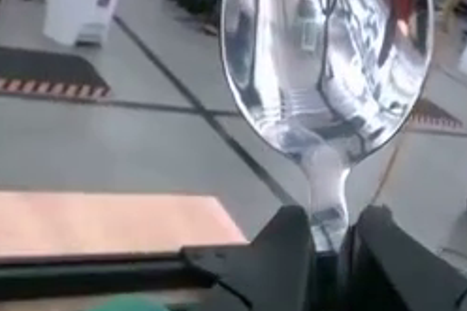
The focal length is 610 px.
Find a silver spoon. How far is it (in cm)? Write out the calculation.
Location: (326, 12)
Edges: (223, 46), (430, 46)
Apparent size = 430 − 223 = 207 px
True size ≈ 3.9 cm
Depth = focal length × true size / apparent size = 610 × 3.9 / 207 = 11.5 cm
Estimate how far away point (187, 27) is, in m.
4.63
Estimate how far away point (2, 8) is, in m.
3.63
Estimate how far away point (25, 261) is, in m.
0.39
